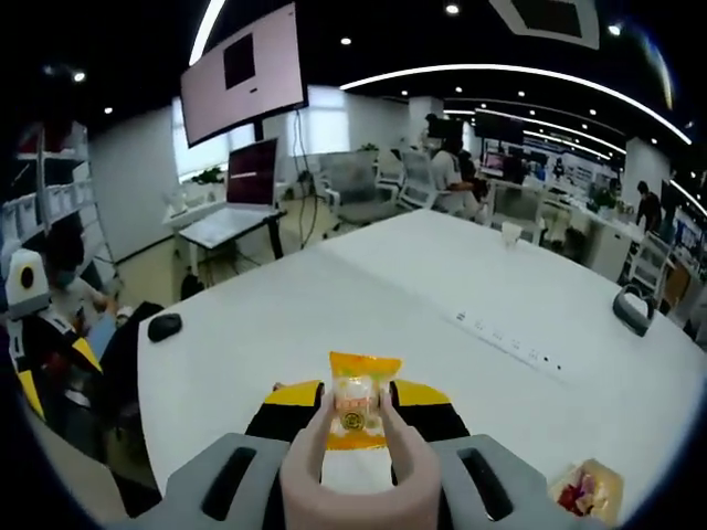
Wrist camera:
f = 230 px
What's nearer the camera in this picture, the point at 491,205 or the desk near 365,298? Answer in a sentence.
Weighing the point at 491,205 against the desk near 365,298 for camera distance, the nearer is the desk near 365,298.
From the camera's point of view, is the black mouse near 164,326 or the point at 403,91 farther away? Answer in a sentence.
Of the point at 403,91 and the black mouse near 164,326, the one with the larger depth is the point at 403,91.
Quick one: the point at 538,308 or the orange snack packet near 356,400, which is farther out from the camera? Answer in a sentence.
Looking at the orange snack packet near 356,400 and the point at 538,308, the one further back is the point at 538,308.
So how far away from us is the point at 409,173 in this picture? I need it in millimetres. Answer in a sentence.
The z-distance from the camera to the point at 409,173 is 2133mm.
I need to know which is nearer the camera, the point at 312,102 or the point at 190,411. Answer in a sentence.
Weighing the point at 312,102 against the point at 190,411 for camera distance, the nearer is the point at 190,411.
